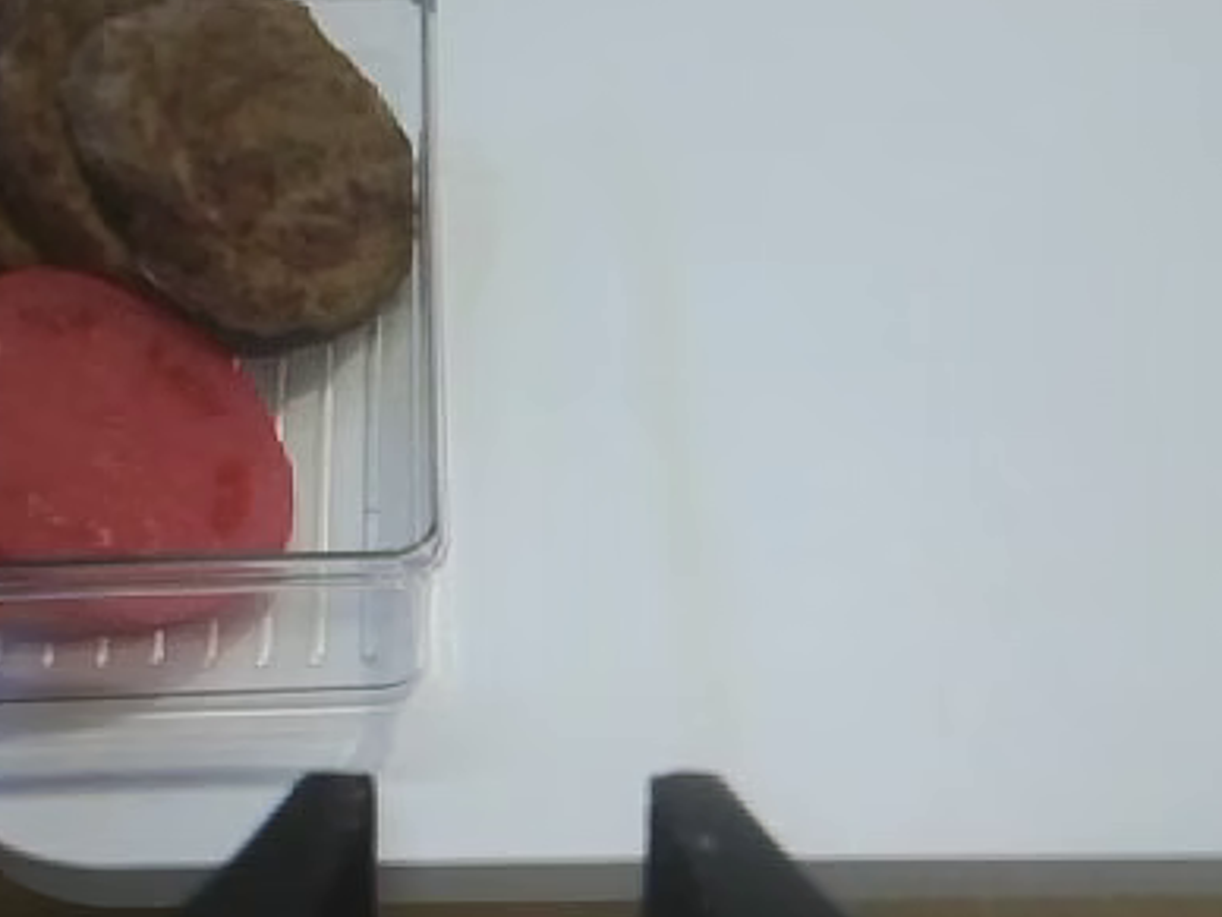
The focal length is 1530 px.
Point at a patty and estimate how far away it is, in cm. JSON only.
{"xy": [250, 162], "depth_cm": 35.6}
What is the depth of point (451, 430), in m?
0.361
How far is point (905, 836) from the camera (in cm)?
29.8
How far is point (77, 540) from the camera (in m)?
0.296
